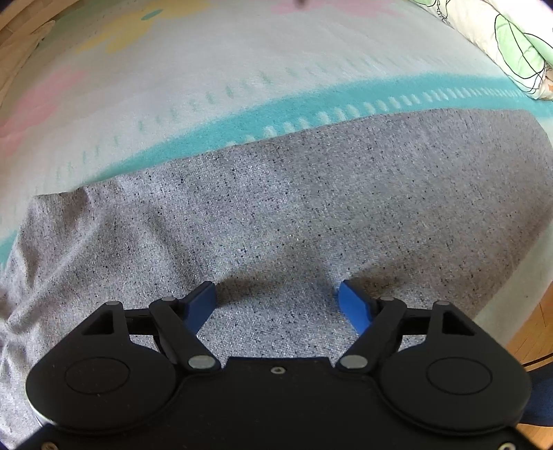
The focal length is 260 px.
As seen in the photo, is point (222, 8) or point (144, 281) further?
point (222, 8)

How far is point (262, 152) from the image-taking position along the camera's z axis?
191mm

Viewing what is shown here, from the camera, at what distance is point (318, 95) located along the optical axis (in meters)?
0.22

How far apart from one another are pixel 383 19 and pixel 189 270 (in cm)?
47.7

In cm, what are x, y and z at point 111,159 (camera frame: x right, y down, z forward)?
(-16.6, -6.5, 20.5)

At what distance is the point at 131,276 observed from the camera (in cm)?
15.5

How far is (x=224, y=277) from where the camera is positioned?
0.16m

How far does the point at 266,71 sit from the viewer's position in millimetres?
241

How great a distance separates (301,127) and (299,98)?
0.04 m

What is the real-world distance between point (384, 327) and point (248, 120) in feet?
0.64

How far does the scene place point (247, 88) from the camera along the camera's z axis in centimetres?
22.9

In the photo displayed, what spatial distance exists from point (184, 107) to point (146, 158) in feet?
0.22

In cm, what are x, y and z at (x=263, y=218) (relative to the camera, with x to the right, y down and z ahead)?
(-1.3, -0.6, 17.2)

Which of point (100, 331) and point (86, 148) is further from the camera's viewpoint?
point (86, 148)

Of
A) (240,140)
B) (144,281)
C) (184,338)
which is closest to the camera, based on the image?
(184,338)

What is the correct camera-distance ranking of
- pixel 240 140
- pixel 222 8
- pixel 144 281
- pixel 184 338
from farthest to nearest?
1. pixel 222 8
2. pixel 240 140
3. pixel 144 281
4. pixel 184 338

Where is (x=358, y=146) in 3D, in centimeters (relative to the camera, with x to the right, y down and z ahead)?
(6.1, -6.4, 19.6)

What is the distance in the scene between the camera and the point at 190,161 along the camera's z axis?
0.19 m

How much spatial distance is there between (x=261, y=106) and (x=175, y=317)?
197 millimetres

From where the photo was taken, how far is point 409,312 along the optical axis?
0.291ft

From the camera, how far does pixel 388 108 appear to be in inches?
8.60

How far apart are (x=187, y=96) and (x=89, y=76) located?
23.9 cm

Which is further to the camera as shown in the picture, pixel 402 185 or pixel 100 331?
pixel 402 185
